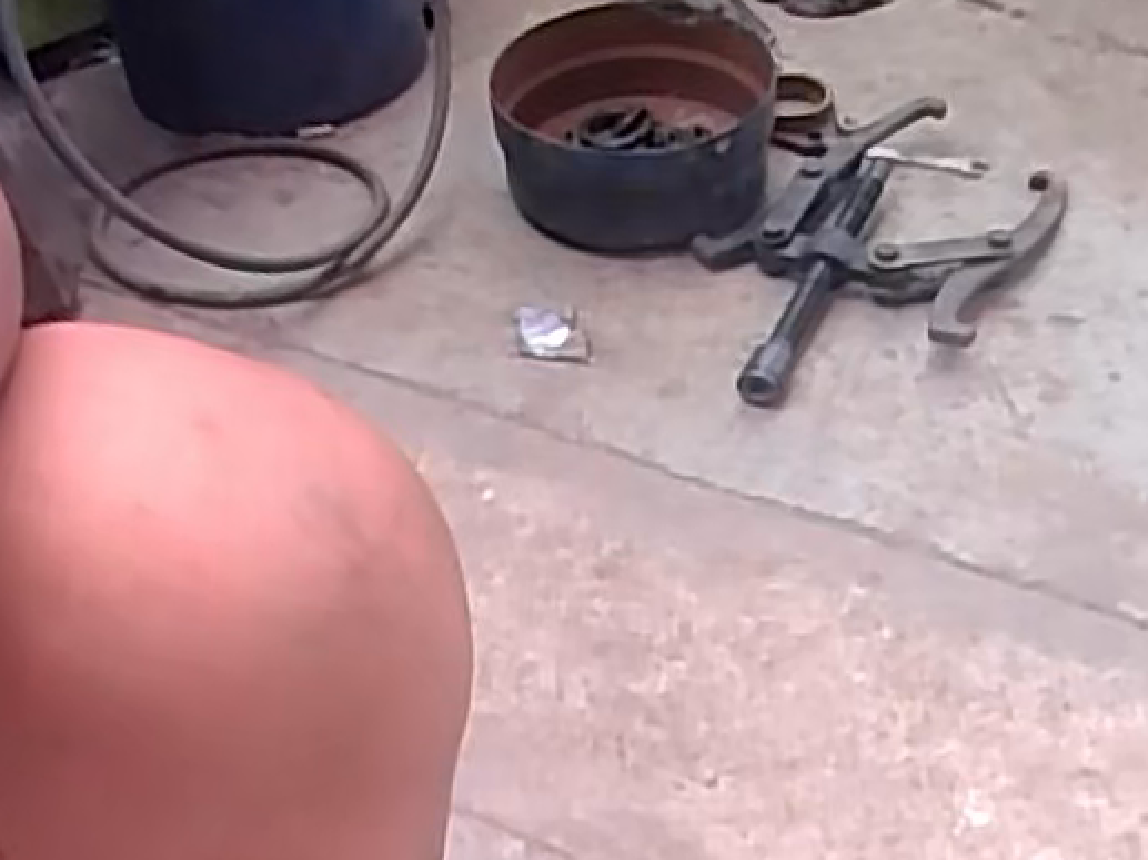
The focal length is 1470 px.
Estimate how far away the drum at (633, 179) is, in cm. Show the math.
Edge pixels: (489, 106), (775, 106)
True size ≈ 26.1 cm
Size in pixels = 775 - 489 = 286 px
Depth = focal length * true size / size in pixels = 1470 * 26.1 / 286 = 134.2 cm
